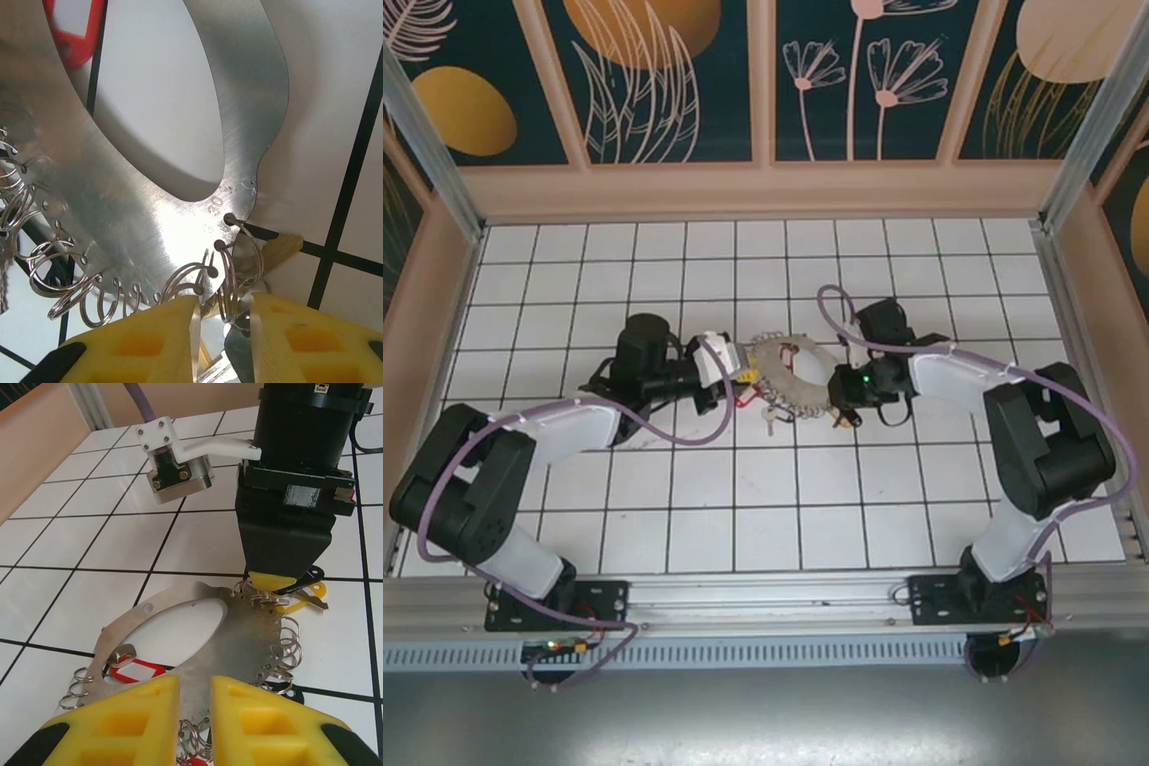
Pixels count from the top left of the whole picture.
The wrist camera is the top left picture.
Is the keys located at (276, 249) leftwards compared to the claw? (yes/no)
no
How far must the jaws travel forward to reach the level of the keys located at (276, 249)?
1.8 centimetres
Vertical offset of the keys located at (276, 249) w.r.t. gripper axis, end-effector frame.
up: 1.0 centimetres
